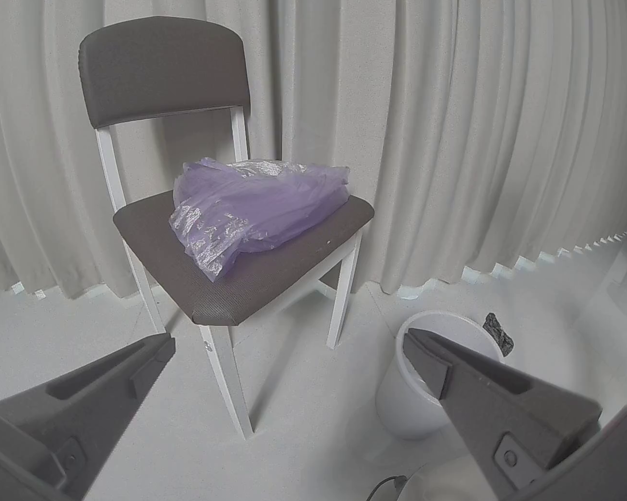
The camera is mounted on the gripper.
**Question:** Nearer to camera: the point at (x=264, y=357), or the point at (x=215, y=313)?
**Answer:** the point at (x=215, y=313)

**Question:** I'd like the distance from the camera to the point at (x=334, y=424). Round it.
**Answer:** 21 inches

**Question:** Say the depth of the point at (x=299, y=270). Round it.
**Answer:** 12 inches

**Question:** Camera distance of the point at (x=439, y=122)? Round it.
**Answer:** 22 inches

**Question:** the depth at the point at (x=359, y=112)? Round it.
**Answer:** 23 inches

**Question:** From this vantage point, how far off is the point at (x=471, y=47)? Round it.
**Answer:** 19 inches

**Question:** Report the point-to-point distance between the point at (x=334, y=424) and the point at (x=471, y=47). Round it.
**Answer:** 39 inches

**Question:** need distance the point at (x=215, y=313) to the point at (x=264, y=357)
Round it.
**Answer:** 19 inches

